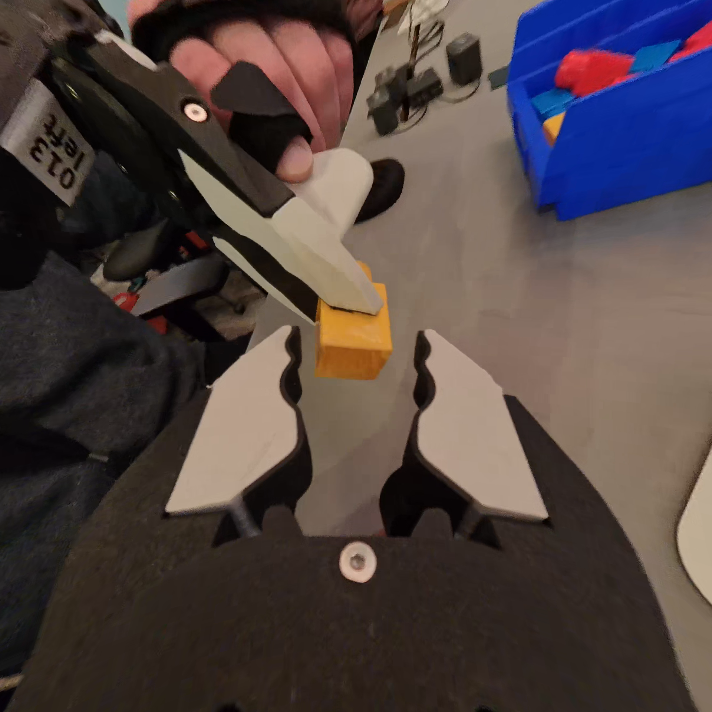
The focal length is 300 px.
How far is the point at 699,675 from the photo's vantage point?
126mm

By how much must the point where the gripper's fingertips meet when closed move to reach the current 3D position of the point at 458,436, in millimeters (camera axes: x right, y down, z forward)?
(25, 31, -66)

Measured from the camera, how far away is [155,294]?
50.3 centimetres

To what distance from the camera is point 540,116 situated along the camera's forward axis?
320mm

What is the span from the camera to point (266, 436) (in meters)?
0.075

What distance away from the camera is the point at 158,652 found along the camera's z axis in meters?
0.040

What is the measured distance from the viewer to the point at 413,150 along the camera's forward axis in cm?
46.7

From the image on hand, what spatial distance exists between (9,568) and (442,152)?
62.7 cm

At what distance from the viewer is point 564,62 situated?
0.994 ft

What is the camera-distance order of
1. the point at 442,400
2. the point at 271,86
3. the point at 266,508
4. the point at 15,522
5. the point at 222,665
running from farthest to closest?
the point at 15,522 > the point at 271,86 > the point at 442,400 > the point at 266,508 > the point at 222,665

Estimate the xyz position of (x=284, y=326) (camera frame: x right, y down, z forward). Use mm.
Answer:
(-29, -12, 122)

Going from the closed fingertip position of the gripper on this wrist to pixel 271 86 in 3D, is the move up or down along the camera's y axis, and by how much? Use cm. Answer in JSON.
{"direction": "up", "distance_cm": 8.7}

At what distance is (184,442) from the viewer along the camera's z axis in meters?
0.073

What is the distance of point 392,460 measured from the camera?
0.231 meters

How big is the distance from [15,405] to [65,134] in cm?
22.9

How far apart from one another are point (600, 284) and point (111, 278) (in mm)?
2061

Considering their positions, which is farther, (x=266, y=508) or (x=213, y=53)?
(x=213, y=53)

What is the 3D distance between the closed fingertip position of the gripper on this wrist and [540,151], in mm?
260

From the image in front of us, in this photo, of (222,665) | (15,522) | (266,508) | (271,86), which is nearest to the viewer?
(222,665)

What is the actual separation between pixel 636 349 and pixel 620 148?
5.75 inches

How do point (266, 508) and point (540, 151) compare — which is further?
point (540, 151)

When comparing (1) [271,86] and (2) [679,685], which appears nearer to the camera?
(2) [679,685]

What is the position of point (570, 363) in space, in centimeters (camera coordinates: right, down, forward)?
(15.1, 0.5, 21.1)

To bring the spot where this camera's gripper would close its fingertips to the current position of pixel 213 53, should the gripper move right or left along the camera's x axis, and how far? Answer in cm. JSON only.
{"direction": "left", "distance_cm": 5.4}

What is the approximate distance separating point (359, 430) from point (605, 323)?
201 mm

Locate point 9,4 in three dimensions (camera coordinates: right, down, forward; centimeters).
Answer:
(-12.6, -12.8, 10.9)

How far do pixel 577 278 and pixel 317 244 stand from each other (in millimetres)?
233
